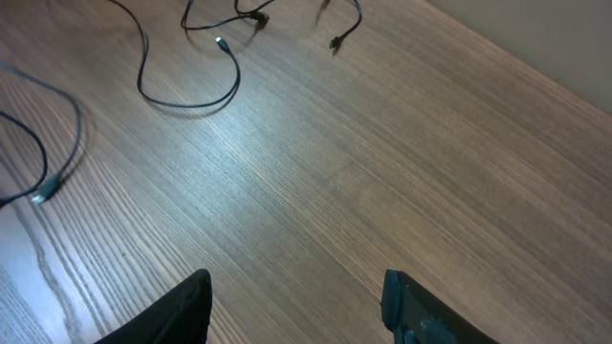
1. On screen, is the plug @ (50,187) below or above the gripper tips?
The plug @ (50,187) appears above the gripper tips in the frame.
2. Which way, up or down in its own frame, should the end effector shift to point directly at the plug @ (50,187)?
It's down in the gripper's frame.
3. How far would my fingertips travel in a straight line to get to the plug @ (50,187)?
420mm in a straight line.
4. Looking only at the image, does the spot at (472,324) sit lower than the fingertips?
Yes.
